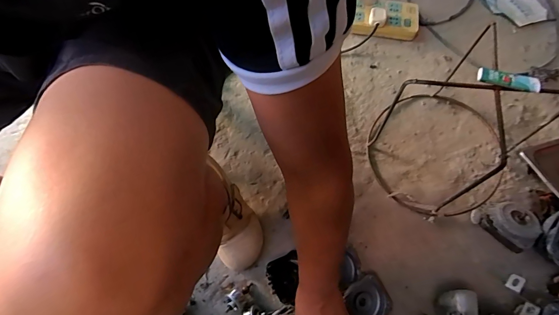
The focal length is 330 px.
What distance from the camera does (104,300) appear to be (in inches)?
6.44

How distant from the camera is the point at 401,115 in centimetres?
76.5

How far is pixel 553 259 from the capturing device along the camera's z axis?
1.834 feet

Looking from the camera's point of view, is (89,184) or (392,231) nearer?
(89,184)

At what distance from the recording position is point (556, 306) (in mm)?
522

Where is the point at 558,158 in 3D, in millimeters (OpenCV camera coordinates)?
(588, 2, 690)

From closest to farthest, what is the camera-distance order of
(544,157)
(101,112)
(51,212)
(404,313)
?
(51,212) < (101,112) < (404,313) < (544,157)

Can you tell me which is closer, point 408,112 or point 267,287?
point 267,287

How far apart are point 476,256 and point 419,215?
12.7 cm

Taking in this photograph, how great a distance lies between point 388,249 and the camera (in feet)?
2.165

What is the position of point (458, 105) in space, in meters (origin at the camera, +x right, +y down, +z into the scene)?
(0.412, -0.119, 0.751)

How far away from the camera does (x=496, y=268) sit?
24.70 inches

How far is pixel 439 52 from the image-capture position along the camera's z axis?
80.9 cm

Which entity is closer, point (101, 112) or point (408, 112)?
point (101, 112)

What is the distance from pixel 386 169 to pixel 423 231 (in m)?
0.149

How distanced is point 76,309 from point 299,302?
35.2 cm

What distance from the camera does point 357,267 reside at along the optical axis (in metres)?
0.633

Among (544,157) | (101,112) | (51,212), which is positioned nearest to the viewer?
(51,212)

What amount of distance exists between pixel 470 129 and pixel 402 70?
206 mm

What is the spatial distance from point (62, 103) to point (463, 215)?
70.3cm

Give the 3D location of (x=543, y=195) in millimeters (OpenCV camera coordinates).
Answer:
(522, 76, 648)

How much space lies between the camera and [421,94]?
0.781 m
